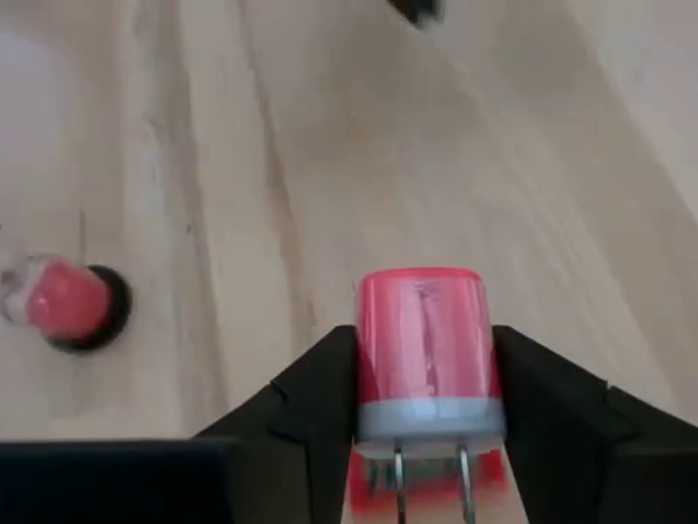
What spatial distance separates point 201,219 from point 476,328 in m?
0.195

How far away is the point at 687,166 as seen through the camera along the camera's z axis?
22.1 centimetres

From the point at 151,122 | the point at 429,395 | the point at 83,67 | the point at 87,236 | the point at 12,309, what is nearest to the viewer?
the point at 429,395

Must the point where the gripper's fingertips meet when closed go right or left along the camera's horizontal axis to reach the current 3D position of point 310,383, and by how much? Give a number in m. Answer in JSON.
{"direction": "left", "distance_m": 0.023}

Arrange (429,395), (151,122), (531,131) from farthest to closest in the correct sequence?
(151,122)
(531,131)
(429,395)

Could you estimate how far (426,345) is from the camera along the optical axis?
3.64 inches

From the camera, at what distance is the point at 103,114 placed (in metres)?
0.296

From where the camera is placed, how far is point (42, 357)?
0.788 feet

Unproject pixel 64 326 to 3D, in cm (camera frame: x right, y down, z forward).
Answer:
(-13.1, 3.0, 22.5)

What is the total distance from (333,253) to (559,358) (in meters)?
0.159

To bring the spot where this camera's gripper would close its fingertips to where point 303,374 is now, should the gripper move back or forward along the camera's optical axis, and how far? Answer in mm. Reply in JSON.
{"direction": "back", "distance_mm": 29}

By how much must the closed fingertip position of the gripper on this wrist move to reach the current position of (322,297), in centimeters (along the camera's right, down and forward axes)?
(-2.9, -0.2, 11.9)

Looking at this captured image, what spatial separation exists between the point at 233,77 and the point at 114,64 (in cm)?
8.5

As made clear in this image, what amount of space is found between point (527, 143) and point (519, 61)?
0.180 feet

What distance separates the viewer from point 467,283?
99mm

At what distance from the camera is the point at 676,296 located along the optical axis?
199mm

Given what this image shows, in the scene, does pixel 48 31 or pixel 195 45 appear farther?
pixel 48 31

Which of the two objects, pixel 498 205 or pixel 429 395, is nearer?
pixel 429 395

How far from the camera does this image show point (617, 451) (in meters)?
0.055

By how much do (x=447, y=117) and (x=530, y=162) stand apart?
51 millimetres

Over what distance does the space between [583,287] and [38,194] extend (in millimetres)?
298

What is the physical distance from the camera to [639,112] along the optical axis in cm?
23.6

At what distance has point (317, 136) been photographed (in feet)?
0.866

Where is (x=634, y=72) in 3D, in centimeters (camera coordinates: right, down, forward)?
(15.5, -10.3, 24.6)

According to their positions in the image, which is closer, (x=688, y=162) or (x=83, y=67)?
(x=688, y=162)

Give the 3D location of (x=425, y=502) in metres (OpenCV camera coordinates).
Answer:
(0.029, 0.092, 0.179)

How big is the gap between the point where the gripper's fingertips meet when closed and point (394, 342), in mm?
16
